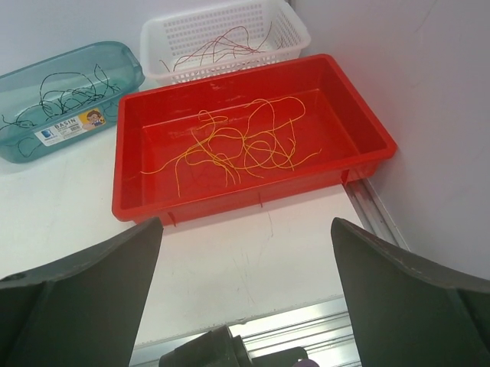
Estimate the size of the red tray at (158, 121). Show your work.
Physical size ≈ 43.7 cm
Edge pixels: (115, 168), (370, 111)
Size in pixels = √((370 - 115)² + (168 - 111)²) = 261 px
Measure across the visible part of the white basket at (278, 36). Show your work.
Physical size ≈ 36.1 cm
Edge pixels: (140, 56), (302, 22)
Size in pixels = √((302 - 140)² + (56 - 22)²) = 166 px
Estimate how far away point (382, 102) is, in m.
0.48
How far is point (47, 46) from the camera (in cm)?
73.1
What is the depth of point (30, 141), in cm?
57.3
